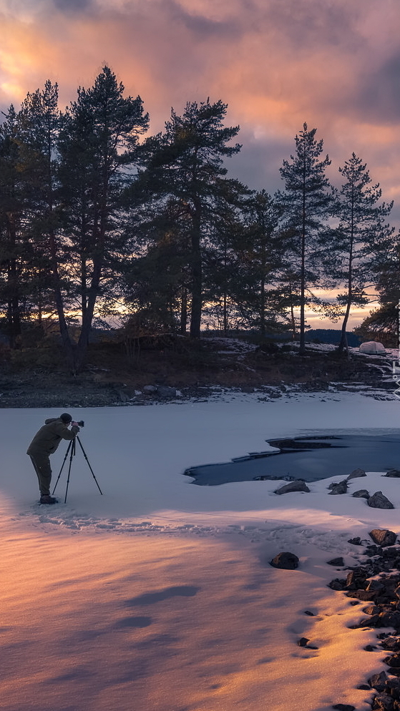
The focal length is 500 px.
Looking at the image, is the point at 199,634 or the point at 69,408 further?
the point at 69,408

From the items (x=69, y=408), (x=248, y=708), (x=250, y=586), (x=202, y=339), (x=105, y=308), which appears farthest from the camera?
(x=202, y=339)

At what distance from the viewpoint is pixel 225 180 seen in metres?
28.6

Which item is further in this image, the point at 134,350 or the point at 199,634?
the point at 134,350

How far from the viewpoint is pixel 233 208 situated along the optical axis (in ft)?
96.3

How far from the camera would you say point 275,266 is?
3488cm

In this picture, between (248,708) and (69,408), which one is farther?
(69,408)

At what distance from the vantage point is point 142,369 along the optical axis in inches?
1058

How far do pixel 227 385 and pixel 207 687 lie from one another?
72.0ft

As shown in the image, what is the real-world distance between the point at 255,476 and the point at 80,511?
482cm

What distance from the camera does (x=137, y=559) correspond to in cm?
611

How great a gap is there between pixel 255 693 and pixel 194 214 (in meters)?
27.3

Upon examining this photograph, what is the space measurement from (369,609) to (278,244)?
31.2 meters

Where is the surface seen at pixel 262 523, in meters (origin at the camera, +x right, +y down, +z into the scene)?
(0.94, 2.54, 7.58)

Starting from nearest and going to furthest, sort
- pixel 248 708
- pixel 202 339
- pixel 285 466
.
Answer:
pixel 248 708
pixel 285 466
pixel 202 339

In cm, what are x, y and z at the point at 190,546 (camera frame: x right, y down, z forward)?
(-12, 252, 657)

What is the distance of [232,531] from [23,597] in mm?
3132

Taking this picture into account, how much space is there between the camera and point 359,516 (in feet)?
26.0

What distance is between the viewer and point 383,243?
35.9 m

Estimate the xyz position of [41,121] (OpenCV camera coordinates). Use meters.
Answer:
(-7.89, -11.67, 24.44)

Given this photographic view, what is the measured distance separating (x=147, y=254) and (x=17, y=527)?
1953 centimetres

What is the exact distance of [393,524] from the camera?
24.4 feet

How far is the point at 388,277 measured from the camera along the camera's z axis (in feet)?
119
